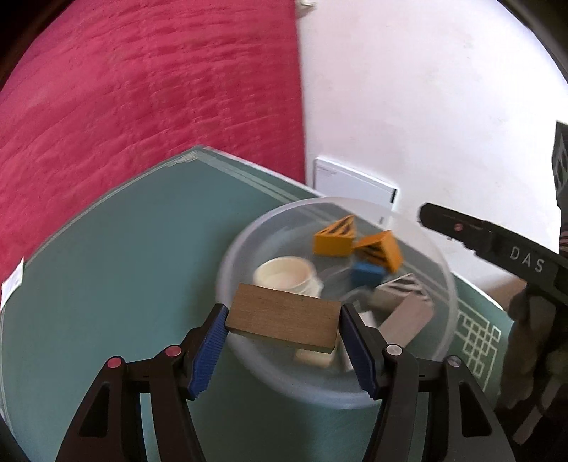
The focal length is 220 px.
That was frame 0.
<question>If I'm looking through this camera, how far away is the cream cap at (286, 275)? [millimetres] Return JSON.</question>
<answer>{"estimate_mm": 186}</answer>
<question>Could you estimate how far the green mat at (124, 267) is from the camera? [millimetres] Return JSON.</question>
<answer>{"estimate_mm": 243}</answer>
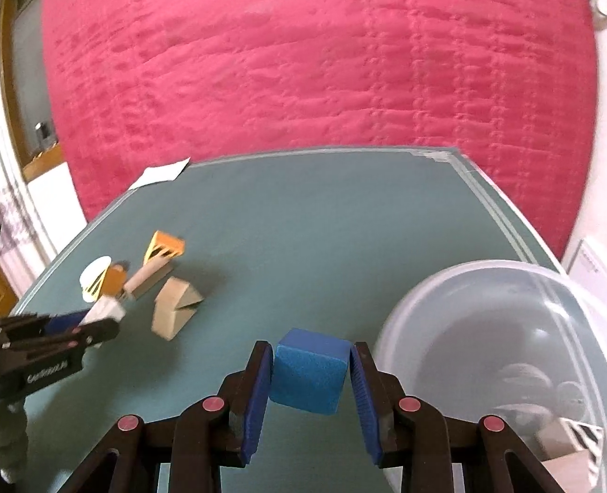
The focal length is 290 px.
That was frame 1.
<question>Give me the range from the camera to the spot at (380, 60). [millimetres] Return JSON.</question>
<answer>{"estimate_mm": 522}</answer>
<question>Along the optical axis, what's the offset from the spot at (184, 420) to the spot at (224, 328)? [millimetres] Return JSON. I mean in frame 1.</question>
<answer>{"estimate_mm": 167}</answer>
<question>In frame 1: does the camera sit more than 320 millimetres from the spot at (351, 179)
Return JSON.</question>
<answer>{"estimate": true}</answer>
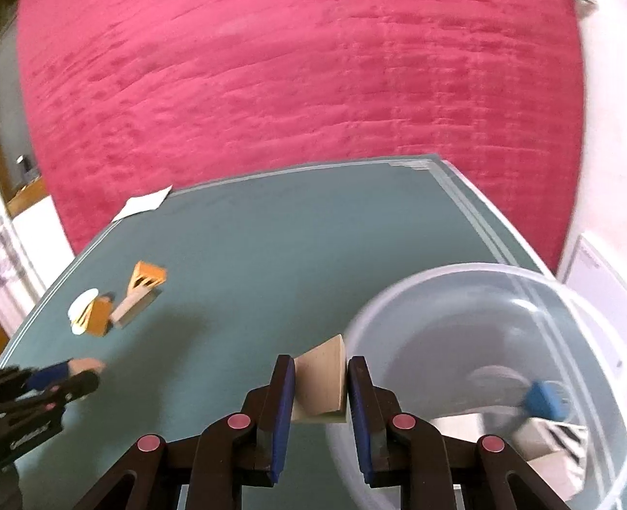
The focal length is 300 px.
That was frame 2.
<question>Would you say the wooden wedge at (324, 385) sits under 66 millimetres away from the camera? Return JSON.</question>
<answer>{"estimate": false}</answer>
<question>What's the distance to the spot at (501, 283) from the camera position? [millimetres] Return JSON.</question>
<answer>{"estimate_mm": 222}</answer>
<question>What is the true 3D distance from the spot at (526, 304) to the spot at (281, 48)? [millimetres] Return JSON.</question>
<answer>{"estimate_mm": 649}</answer>
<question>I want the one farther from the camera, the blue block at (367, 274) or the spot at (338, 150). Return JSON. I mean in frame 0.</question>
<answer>{"estimate": "spot at (338, 150)"}</answer>
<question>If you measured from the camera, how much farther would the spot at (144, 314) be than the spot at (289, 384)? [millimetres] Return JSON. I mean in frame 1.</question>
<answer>{"estimate_mm": 146}</answer>
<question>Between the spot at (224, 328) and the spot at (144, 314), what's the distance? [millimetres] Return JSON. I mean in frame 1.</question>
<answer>{"estimate_mm": 97}</answer>
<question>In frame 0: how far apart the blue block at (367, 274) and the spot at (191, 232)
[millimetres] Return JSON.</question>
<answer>{"estimate_mm": 232}</answer>
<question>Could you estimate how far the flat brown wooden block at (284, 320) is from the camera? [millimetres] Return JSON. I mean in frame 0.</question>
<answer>{"estimate_mm": 109}</answer>
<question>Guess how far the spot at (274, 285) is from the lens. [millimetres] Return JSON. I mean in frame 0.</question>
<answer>{"estimate_mm": 174}</answer>
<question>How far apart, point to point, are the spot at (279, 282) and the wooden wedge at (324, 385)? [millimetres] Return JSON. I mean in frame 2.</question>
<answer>{"estimate_mm": 211}</answer>
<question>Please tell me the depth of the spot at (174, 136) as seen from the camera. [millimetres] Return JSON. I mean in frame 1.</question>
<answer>{"estimate_mm": 671}</answer>
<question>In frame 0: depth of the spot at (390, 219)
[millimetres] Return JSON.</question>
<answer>{"estimate_mm": 244}</answer>
